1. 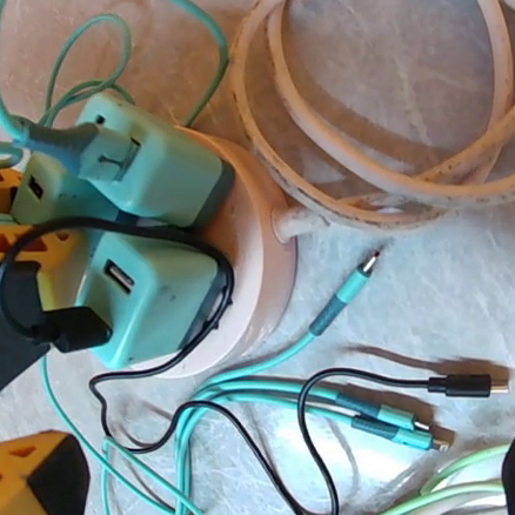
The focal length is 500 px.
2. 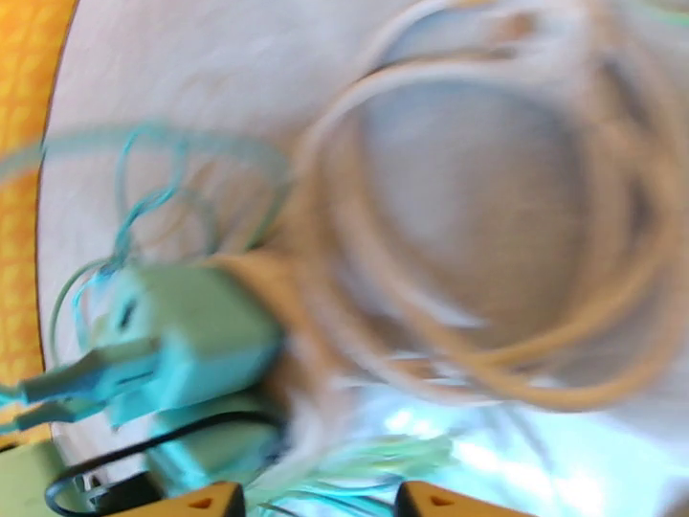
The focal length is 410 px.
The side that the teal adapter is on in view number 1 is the left.
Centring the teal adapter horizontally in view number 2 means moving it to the right.
